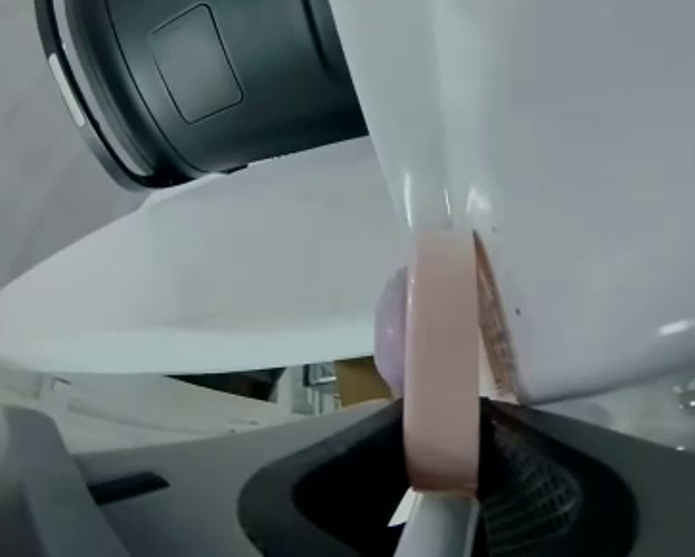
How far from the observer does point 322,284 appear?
13.76 inches

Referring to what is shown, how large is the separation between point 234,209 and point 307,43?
253 millimetres

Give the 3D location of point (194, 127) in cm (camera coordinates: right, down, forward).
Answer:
(-26.6, -23.9, 45.5)

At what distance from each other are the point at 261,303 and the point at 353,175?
0.200 m

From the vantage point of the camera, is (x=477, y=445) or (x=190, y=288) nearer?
(x=477, y=445)

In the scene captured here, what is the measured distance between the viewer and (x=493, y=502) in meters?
0.075

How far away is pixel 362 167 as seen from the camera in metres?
0.382

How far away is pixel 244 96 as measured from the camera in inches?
16.14

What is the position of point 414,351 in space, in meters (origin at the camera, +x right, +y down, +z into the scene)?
(0.021, 0.024, 0.091)

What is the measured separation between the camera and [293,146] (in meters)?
0.473

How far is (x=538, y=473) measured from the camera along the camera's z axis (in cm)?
5.5

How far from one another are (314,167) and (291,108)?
104 mm

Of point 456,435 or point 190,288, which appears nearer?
point 456,435

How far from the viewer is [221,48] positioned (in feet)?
1.170

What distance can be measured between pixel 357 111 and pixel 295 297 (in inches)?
11.20

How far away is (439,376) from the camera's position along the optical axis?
86 mm

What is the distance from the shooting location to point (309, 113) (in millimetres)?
424

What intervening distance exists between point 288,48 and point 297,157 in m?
0.158

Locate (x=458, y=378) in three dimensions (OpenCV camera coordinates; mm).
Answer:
(33, 32, 83)

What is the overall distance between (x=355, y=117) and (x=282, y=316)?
1.004ft

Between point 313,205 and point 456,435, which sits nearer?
point 456,435
